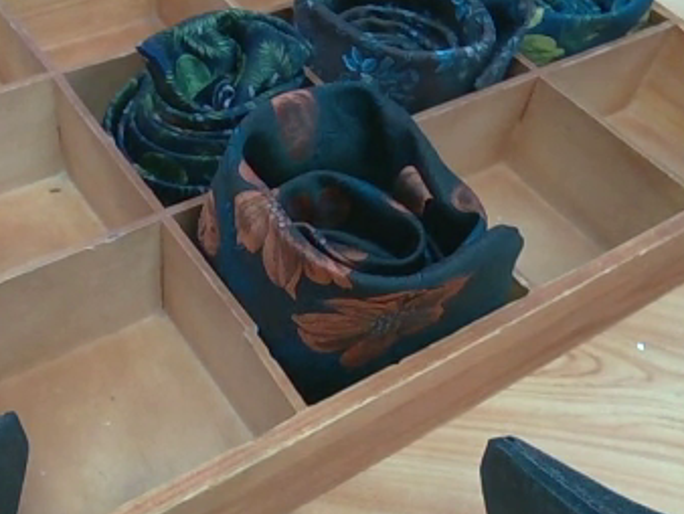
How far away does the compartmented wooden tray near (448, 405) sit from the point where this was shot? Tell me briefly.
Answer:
254 mm.
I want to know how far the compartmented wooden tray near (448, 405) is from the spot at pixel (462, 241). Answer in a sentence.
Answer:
My estimate is 53 mm.
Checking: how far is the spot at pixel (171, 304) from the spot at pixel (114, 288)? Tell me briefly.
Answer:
Somewhere around 23 mm.
